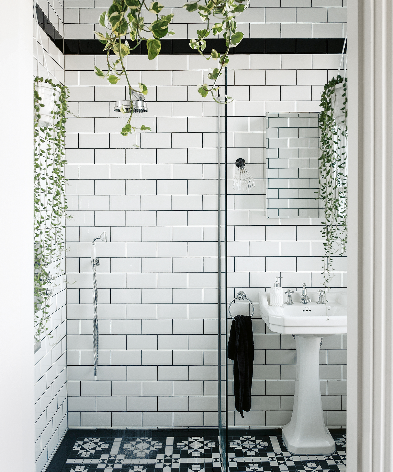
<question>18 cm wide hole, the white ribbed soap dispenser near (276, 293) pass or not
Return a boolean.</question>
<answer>true</answer>
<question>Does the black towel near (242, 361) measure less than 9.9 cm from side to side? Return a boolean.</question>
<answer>false</answer>
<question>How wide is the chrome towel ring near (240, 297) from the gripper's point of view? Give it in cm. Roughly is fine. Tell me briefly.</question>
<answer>Something like 17 cm.</answer>
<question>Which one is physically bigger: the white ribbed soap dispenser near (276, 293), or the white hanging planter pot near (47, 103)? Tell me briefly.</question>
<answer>The white hanging planter pot, by longest dimension.</answer>
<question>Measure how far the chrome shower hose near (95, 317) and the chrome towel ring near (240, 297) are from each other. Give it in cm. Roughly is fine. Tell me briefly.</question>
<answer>I get 90 cm.</answer>
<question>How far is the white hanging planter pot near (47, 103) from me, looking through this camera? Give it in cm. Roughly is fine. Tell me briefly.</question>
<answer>260 cm, roughly.</answer>
